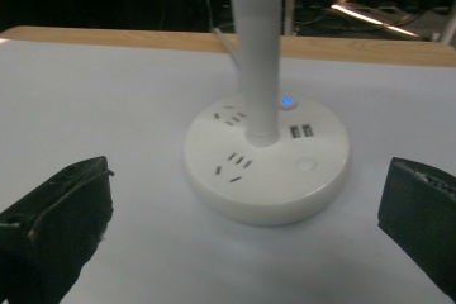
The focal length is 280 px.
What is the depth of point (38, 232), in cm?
5.4
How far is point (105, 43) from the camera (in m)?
0.459
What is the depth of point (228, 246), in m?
0.175
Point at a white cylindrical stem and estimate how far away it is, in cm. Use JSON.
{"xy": [256, 13], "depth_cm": 12.8}
